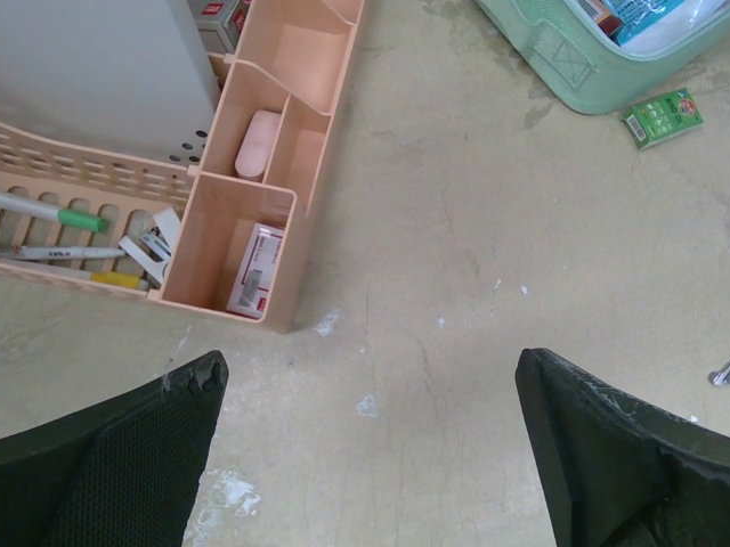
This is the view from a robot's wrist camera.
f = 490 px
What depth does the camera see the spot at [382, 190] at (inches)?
Roughly 15.7 in.
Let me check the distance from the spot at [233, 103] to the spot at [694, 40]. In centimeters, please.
Roughly 32.7 cm.
